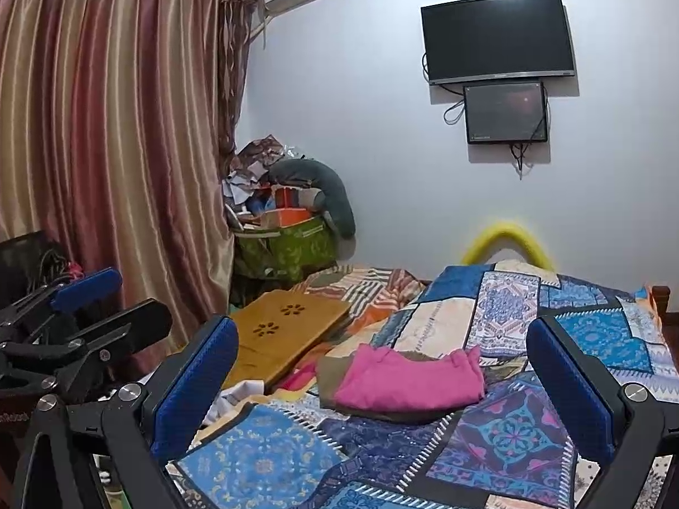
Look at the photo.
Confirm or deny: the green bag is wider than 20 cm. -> yes
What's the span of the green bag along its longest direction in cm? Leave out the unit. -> 61.0
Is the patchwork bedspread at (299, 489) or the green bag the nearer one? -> patchwork bedspread
